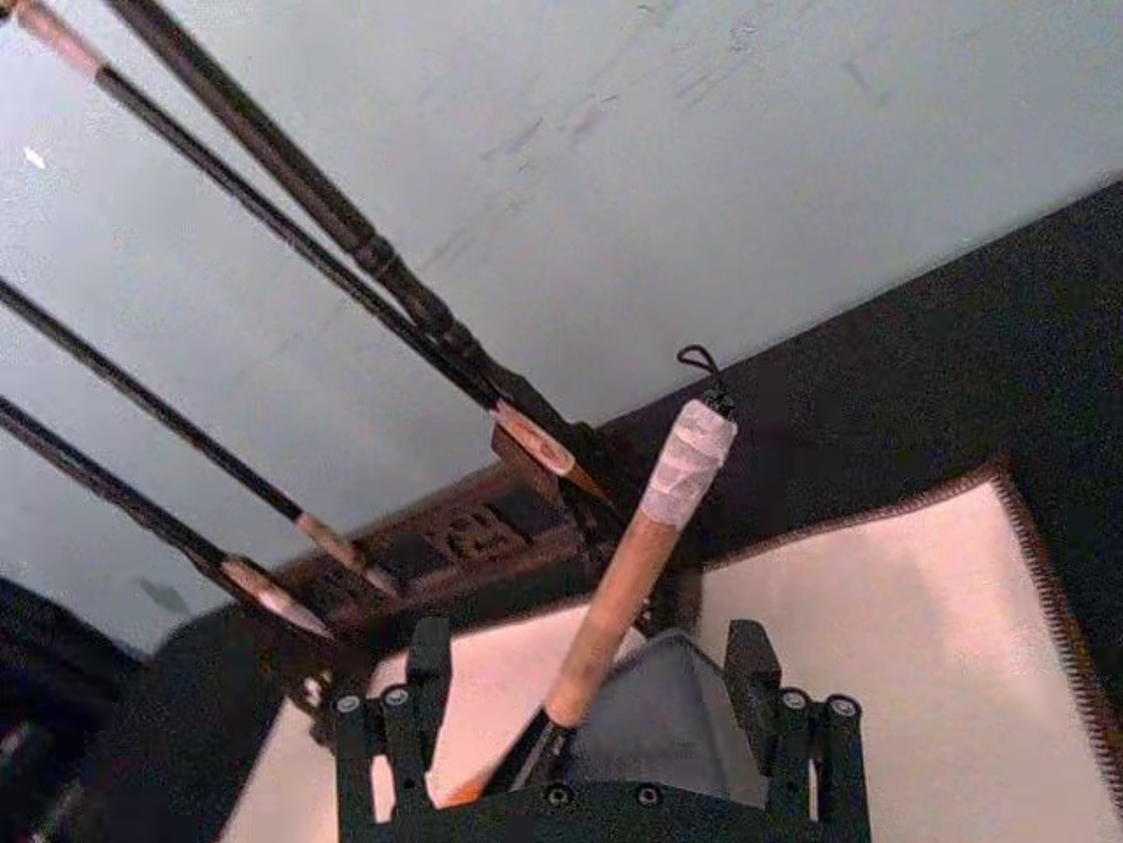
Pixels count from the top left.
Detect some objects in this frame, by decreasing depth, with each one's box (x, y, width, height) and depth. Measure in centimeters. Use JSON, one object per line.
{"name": "white felt mat", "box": [221, 606, 363, 237], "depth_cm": 36.9}
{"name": "white felt mat", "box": [698, 481, 425, 362], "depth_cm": 23.4}
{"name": "grey plastic container", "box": [560, 630, 209, 178], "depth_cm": 22.5}
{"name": "wooden handle brush", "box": [472, 393, 265, 401], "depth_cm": 16.6}

